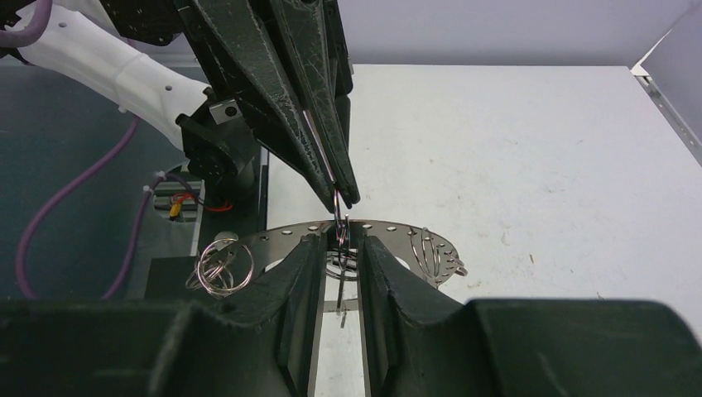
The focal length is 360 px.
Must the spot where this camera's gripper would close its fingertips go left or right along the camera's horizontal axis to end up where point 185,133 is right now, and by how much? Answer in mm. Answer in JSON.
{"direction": "left", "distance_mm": 162}

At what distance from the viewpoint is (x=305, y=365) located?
98mm

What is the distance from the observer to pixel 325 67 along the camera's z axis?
0.14 meters

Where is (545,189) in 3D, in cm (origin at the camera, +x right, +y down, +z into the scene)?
(29.8, -1.2, 53.8)

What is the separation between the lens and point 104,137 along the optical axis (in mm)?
520

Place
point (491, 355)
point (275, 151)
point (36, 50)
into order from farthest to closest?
point (36, 50) > point (275, 151) > point (491, 355)

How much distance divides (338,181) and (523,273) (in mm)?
411

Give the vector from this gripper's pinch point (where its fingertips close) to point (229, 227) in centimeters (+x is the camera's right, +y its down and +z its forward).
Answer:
(-14.7, 1.9, 30.4)

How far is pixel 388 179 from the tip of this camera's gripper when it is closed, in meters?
0.38

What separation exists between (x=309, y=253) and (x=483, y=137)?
535mm

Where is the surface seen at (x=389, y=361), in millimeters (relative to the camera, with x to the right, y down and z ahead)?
(8, 32, 69)

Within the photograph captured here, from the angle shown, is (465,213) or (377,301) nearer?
(377,301)

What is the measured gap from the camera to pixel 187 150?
38.0 cm

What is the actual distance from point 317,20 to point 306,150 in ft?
0.16

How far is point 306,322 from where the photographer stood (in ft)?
0.33

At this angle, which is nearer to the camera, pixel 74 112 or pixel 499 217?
pixel 499 217

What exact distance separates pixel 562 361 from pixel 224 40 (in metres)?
0.14

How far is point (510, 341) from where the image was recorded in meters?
0.03

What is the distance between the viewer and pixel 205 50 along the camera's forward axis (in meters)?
0.16

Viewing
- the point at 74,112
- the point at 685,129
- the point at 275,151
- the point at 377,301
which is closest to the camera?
the point at 377,301

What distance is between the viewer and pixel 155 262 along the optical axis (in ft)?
1.40

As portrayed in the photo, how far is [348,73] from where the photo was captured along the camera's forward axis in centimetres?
19.3

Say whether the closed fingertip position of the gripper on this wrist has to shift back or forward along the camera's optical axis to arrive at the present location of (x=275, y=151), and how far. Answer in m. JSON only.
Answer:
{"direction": "forward", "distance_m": 0.023}

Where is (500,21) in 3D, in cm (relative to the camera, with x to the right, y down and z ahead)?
(27.0, -31.2, 63.1)

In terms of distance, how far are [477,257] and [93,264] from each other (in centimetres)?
47.3

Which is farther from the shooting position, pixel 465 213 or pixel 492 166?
pixel 492 166

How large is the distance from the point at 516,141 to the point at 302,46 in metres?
0.54
